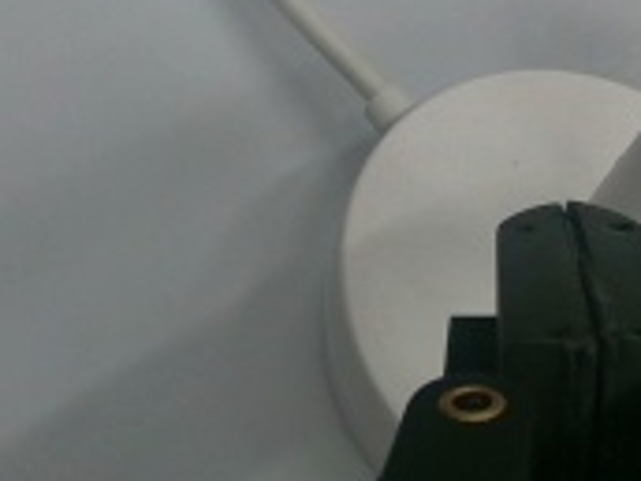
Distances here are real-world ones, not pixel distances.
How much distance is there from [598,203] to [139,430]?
0.094m

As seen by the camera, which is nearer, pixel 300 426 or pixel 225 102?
pixel 300 426

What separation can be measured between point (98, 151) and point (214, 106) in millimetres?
27

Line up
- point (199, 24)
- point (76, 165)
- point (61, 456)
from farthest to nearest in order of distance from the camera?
point (199, 24) → point (76, 165) → point (61, 456)

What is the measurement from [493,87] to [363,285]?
2.13 inches

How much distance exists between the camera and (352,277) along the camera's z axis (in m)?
0.145

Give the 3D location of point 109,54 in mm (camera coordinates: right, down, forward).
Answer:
(-47, -43, 198)

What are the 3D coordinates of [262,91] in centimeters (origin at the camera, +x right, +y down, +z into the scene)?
(-1.3, -3.5, 19.7)

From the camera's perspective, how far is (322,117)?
19.6 cm

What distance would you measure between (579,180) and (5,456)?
0.385 feet

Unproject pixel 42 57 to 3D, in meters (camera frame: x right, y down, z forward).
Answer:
(-0.060, -0.041, 0.195)

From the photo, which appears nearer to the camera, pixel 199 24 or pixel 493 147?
pixel 493 147

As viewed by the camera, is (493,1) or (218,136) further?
(493,1)

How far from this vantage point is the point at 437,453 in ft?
0.208

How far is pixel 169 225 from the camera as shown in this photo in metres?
0.179

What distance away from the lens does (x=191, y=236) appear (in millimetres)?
179

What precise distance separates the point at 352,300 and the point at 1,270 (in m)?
0.072

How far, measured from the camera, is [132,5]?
0.205 meters

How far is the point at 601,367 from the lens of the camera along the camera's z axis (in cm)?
7.2

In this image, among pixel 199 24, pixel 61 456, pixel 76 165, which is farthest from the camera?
pixel 199 24

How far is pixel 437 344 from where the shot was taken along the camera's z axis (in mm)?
140

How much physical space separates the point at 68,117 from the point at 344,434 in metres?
0.091

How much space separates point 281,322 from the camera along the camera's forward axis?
0.171 metres
